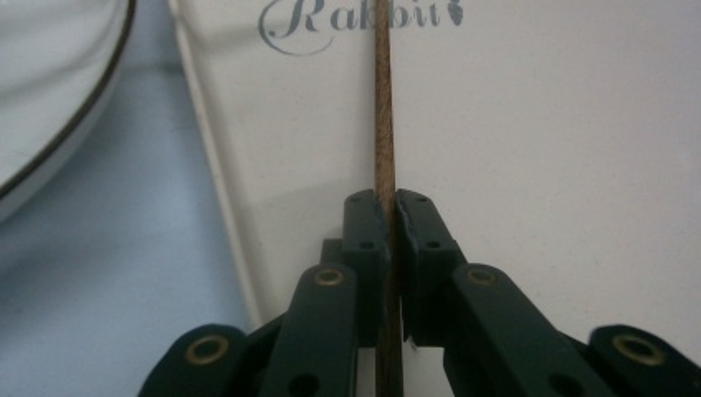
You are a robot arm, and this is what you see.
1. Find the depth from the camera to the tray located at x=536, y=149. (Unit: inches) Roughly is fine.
6 inches.
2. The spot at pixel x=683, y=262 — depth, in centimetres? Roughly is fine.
15 centimetres.
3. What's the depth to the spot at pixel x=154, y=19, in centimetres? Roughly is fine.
13 centimetres.
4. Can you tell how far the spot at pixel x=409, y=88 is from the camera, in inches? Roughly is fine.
6 inches.
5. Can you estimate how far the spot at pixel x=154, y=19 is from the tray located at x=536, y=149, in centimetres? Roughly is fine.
16 centimetres.
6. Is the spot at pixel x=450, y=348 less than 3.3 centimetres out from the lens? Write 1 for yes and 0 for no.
0
